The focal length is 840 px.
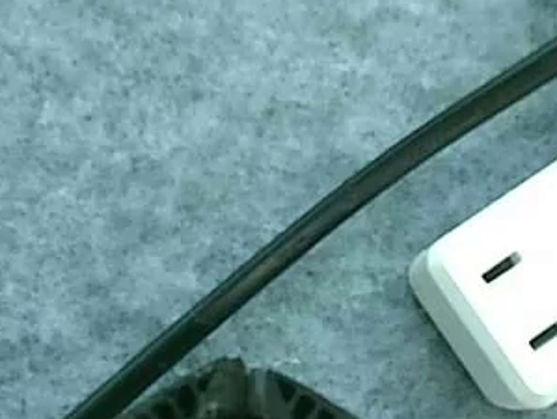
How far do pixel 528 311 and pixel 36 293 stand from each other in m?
0.076

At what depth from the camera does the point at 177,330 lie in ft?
0.426

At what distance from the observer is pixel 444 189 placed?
0.460 feet

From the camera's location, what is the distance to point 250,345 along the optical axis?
5.28 inches

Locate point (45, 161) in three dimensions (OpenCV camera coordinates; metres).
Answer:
(-0.038, -0.008, 0.138)

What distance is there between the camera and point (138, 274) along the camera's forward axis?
13.5 centimetres

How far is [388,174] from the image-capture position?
0.419 ft

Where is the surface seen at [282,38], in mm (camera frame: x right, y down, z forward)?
(1, -29, 144)

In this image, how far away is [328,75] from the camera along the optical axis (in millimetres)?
143

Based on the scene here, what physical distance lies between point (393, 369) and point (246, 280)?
0.028 metres

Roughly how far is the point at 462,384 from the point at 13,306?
73 millimetres

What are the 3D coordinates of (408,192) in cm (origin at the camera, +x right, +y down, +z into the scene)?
(2.2, -0.3, 14.0)

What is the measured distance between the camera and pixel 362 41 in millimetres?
144

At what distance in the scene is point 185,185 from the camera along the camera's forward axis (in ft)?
0.454

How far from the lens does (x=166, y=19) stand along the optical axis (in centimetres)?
14.3

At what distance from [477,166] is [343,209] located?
1.07 inches

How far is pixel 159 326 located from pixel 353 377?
0.032 m

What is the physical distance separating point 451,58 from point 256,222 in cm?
4.4
